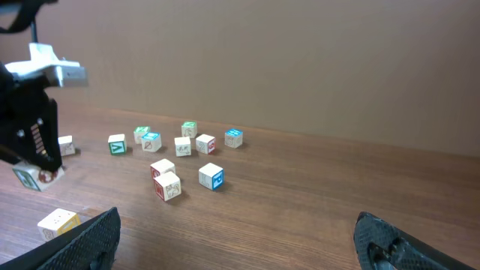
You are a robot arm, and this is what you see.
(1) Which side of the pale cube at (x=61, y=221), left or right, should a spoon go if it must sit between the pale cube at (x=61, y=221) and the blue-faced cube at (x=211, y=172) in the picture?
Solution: Right
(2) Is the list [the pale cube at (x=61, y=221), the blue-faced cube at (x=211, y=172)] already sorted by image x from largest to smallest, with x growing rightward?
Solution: No
